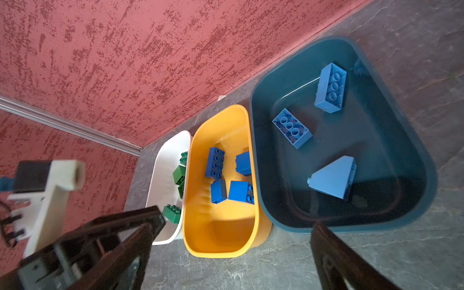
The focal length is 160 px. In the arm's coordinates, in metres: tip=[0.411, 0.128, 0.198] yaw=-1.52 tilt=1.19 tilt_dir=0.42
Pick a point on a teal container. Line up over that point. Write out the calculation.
Teal container: pixel (368, 132)
Going straight down, the gripper lands at: (323, 243)
Gap right in the picture ≈ 0.092 m
Gap up in the picture ≈ 0.115 m
Picture right, in the arm's axes = (cos(yaw), sin(yaw)) = (cos(-1.52), sin(-1.52)) = (0.051, -0.999)
Picture up, in the arm's axes = (-sin(yaw), cos(yaw)) = (0.999, 0.051)
Move = gap right × picture right + gap up × picture up = 0.092 × (0.051, -0.999) + 0.115 × (0.999, 0.051) = (0.120, -0.086) m
Target = tip + move = (0.411, 0.128) + (0.120, -0.086) = (0.531, 0.042) m
Distance to move = √(0.120² + (-0.086)²) = 0.148 m
Lined up before the move (within 0.02 m)? 0.148 ≥ 0.02, so no
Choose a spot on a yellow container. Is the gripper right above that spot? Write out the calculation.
Yellow container: pixel (226, 228)
Going straight down, the gripper lands at: (323, 243)
Gap right in the picture ≈ -0.163 m
Gap up in the picture ≈ 0.030 m
Picture right, in the arm's axes = (cos(yaw), sin(yaw)) = (cos(-1.52), sin(-1.52)) = (0.051, -0.999)
Picture up, in the arm's axes = (-sin(yaw), cos(yaw)) = (0.999, 0.051)
Move = gap right × picture right + gap up × picture up = -0.163 × (0.051, -0.999) + 0.030 × (0.999, 0.051) = (0.022, 0.164) m
Target = tip + move = (0.411, 0.128) + (0.022, 0.164) = (0.433, 0.292) m
Distance to move = √(0.022² + 0.164²) = 0.165 m
Lined up (within 0.02 m)? 0.165 ≥ 0.02, so no
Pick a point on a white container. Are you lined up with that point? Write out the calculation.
White container: pixel (163, 191)
Going straight down, the gripper lands at: (323, 243)
Gap right in the picture ≈ -0.368 m
Gap up in the picture ≈ 0.130 m
Picture right, in the arm's axes = (cos(yaw), sin(yaw)) = (cos(-1.52), sin(-1.52)) = (0.051, -0.999)
Picture up, in the arm's axes = (-sin(yaw), cos(yaw)) = (0.999, 0.051)
Move = gap right × picture right + gap up × picture up = -0.368 × (0.051, -0.999) + 0.130 × (0.999, 0.051) = (0.111, 0.374) m
Target = tip + move = (0.411, 0.128) + (0.111, 0.374) = (0.522, 0.502) m
Distance to move = √(0.111² + 0.374²) = 0.390 m
Lined up (within 0.02 m)? 0.390 ≥ 0.02, so no
